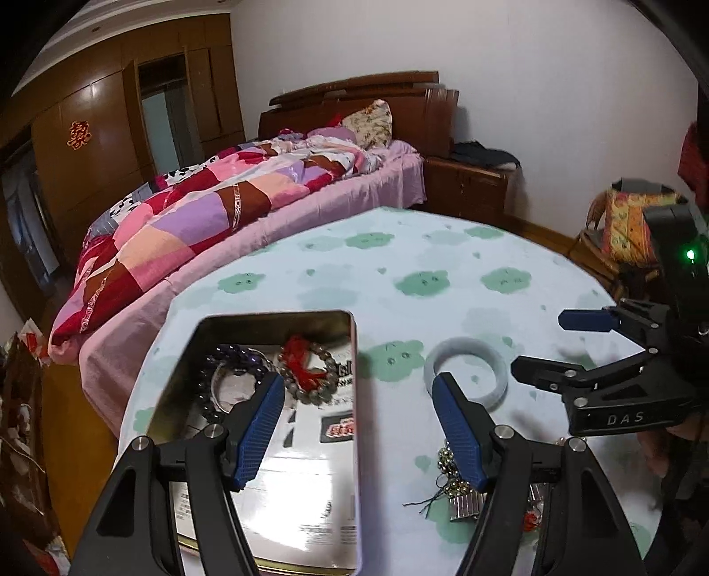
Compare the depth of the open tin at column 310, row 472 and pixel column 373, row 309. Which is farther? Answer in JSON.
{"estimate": "pixel column 373, row 309"}
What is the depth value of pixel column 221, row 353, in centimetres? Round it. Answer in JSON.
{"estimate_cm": 22}
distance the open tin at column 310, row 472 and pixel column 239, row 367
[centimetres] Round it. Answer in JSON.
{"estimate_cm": 12}
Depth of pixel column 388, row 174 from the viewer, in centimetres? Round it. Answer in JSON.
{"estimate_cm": 126}
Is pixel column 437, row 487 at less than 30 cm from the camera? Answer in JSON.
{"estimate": true}
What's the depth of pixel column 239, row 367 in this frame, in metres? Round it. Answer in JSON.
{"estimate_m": 0.23}
